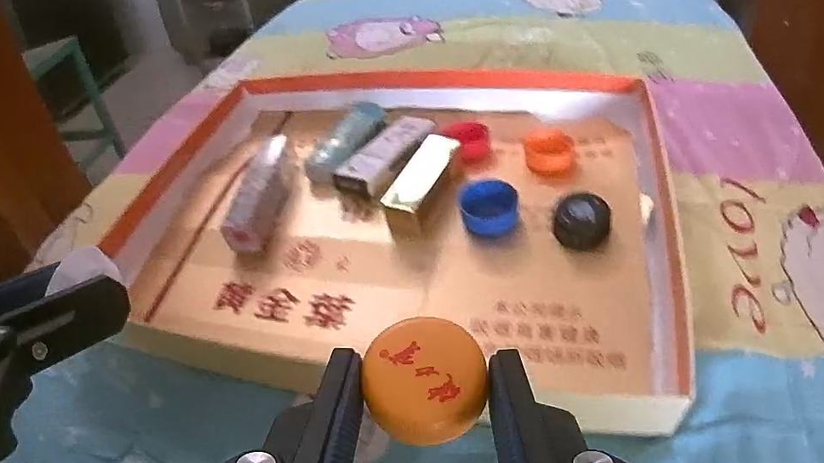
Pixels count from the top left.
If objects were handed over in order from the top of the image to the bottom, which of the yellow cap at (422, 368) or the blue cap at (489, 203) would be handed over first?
The blue cap

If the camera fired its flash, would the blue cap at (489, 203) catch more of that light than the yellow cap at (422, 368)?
No

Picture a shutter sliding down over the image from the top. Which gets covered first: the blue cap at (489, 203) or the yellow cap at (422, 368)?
The blue cap

